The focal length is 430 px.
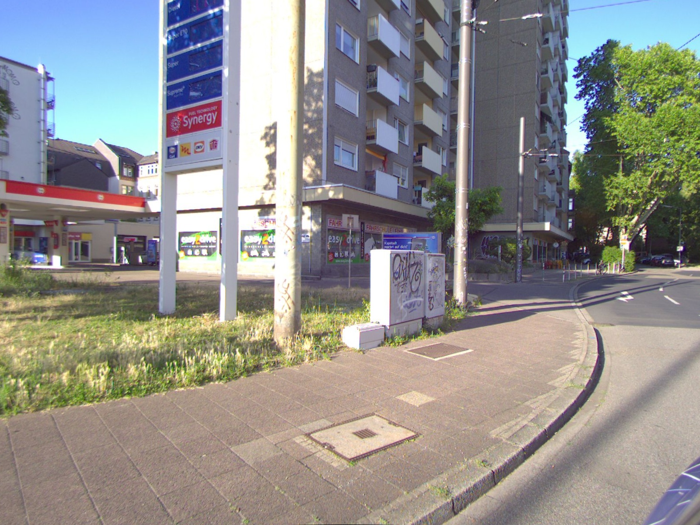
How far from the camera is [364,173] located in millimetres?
23698

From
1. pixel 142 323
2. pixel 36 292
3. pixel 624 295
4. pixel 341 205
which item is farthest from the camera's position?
pixel 341 205

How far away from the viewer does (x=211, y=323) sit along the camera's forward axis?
6627 millimetres

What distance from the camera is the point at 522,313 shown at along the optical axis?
10.3 m

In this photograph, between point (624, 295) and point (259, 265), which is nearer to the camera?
point (624, 295)

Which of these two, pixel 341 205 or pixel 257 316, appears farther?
pixel 341 205

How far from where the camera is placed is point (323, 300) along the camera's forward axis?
9988 millimetres

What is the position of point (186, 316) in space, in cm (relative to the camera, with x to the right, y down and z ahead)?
(-292, 92, 772)

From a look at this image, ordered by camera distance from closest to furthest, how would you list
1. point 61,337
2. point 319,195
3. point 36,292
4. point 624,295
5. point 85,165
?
point 61,337 → point 36,292 → point 624,295 → point 319,195 → point 85,165

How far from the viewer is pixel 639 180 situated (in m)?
45.9

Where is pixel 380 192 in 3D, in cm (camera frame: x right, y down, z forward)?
(157, -343, 2217)

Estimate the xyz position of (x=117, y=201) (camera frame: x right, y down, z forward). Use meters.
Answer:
(-13.70, -3.48, 25.48)

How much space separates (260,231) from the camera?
22517mm

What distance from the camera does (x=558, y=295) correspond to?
16067 mm

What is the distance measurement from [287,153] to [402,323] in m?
3.08

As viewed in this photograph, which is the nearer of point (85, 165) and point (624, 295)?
point (624, 295)

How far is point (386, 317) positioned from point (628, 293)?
49.3ft

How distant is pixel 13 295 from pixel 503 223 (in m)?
37.0

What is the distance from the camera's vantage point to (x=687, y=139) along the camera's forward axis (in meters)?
41.7

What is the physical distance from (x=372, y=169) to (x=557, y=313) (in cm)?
1474

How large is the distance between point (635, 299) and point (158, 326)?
15.0m

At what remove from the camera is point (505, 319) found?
30.8 ft

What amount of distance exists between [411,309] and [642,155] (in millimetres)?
55246
